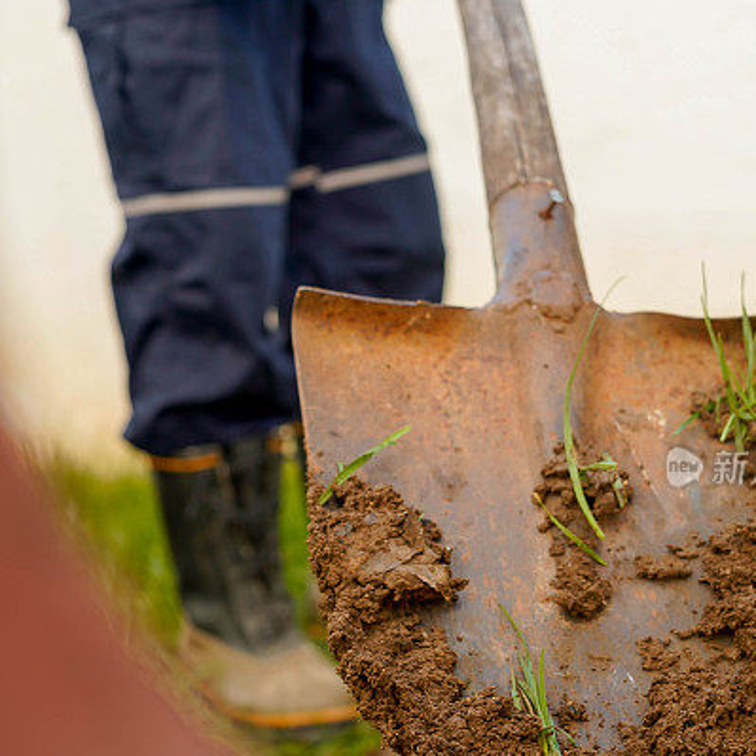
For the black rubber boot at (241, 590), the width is 0.09 m.
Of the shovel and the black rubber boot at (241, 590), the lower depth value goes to the shovel.
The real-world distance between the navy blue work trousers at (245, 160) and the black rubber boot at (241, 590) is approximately 0.37 m.
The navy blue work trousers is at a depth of 1.57 m.
